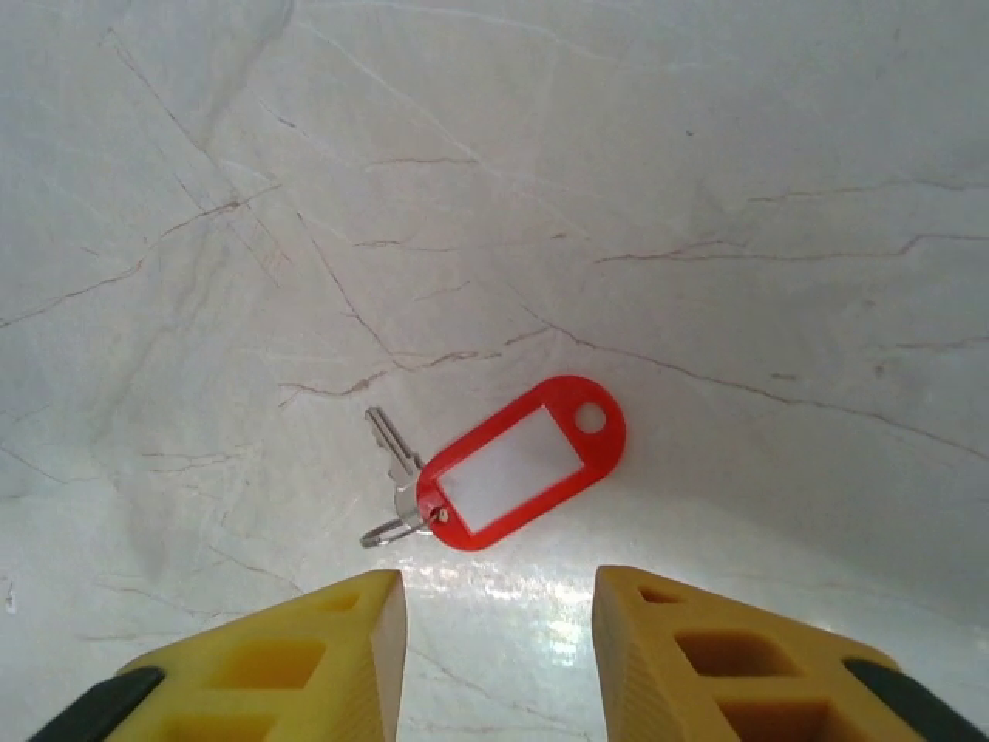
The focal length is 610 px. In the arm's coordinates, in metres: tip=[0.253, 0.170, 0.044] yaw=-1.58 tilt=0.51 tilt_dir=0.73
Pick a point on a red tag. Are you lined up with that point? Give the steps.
Red tag: at (553, 441)
Where the gripper would land: (555, 529)
Offset right in the image ~ 0.000 m
Offset up in the image ~ 0.018 m
Image right, in the arm's axes = (cos(yaw), sin(yaw)) = (cos(-1.58), sin(-1.58)) = (-0.009, -1.000)
Image up, in the arm's axes = (-sin(yaw), cos(yaw)) = (1.000, -0.009)
Move = offset right * image right + offset up * image up = 0.000 * (-0.009, -1.000) + 0.018 * (1.000, -0.009) = (0.018, 0.000) m
Goal = tip + move = (0.253, 0.170) + (0.018, 0.000) = (0.271, 0.170) m
Length of the move = sqrt(0.018**2 + 0.000**2) = 0.018 m
Lined up (within 0.02 m)? 0.018 < 0.02, so yes
